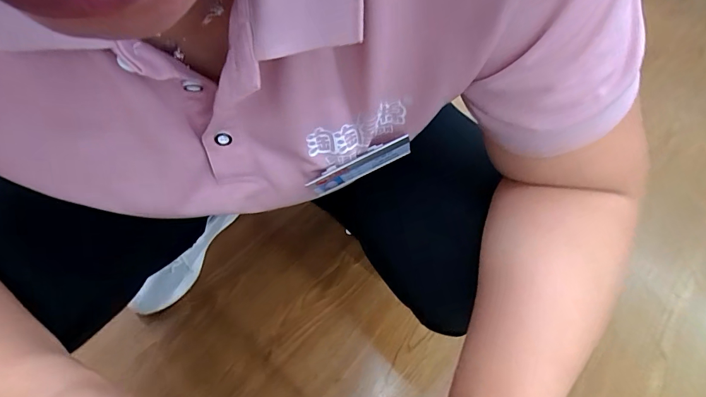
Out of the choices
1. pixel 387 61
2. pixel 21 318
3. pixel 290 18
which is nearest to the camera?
pixel 290 18

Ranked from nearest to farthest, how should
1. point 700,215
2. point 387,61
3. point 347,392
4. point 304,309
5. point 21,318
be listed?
1. point 387,61
2. point 21,318
3. point 347,392
4. point 304,309
5. point 700,215

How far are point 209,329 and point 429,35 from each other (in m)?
0.575

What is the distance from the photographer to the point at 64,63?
193mm

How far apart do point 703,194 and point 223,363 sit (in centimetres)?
95.4

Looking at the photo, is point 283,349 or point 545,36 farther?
point 283,349

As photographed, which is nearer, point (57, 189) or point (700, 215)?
point (57, 189)

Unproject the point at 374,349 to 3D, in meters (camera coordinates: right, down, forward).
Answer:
(0.033, 0.232, 0.599)

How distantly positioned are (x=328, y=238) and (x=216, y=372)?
10.53 inches

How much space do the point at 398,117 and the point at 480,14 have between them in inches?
3.76

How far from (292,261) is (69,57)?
0.511 m

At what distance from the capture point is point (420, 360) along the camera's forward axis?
0.593 m

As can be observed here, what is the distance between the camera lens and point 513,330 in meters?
0.237

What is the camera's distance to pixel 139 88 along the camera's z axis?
0.216 metres

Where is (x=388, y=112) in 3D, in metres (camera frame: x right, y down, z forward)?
(0.024, -0.059, 0.266)

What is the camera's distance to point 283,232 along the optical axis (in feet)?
2.273

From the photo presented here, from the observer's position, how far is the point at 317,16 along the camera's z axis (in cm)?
17.7

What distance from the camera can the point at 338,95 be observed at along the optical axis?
241 millimetres

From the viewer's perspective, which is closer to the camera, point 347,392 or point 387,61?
point 387,61

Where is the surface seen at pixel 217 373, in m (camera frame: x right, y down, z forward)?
(-0.203, 0.263, 0.587)

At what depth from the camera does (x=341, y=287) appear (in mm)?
647

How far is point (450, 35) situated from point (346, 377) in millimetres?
519

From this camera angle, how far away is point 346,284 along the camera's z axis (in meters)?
0.648
